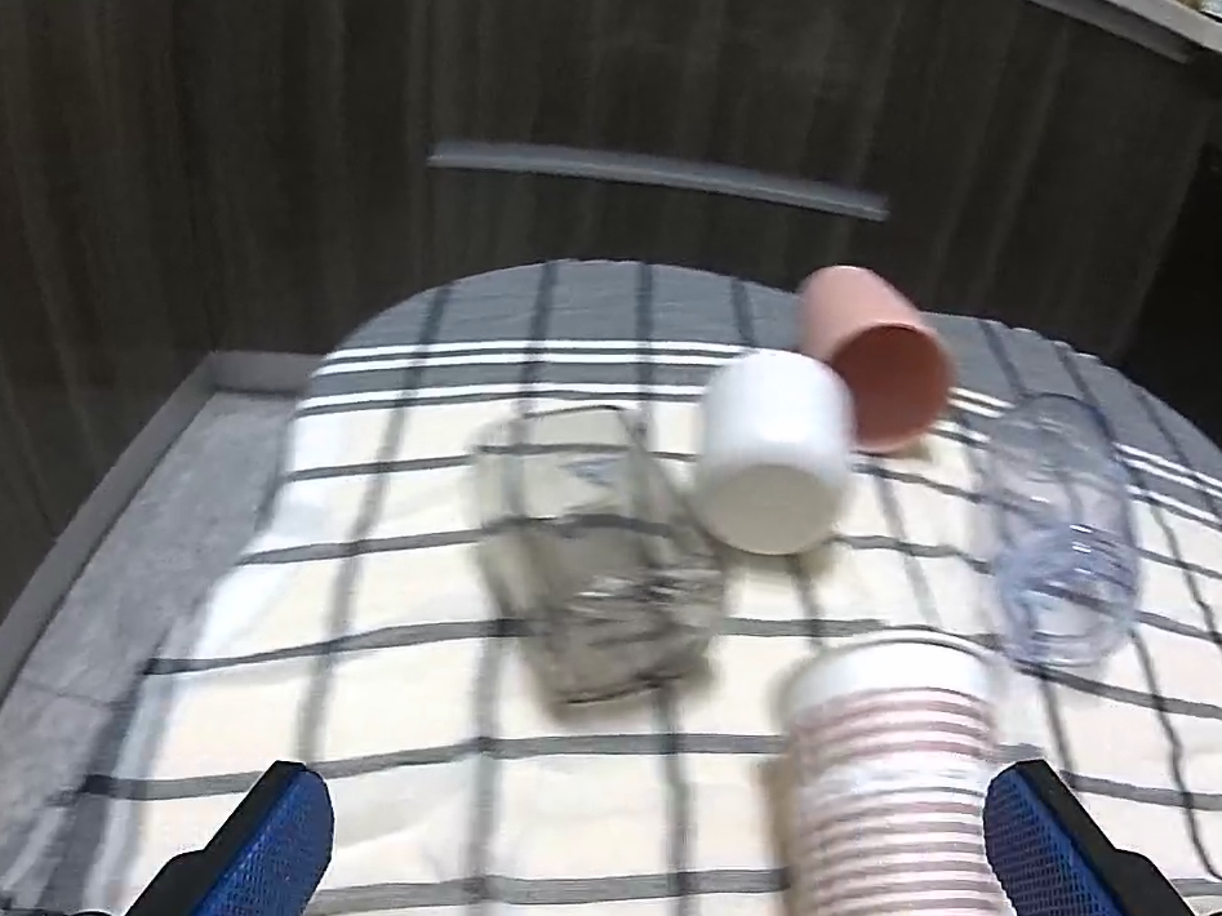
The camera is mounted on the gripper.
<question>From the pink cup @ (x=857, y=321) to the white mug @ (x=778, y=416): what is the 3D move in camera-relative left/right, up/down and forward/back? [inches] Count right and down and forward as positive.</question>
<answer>[-1.9, 2.2, -2.4]</answer>
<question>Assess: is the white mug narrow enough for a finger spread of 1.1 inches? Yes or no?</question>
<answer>No.</answer>
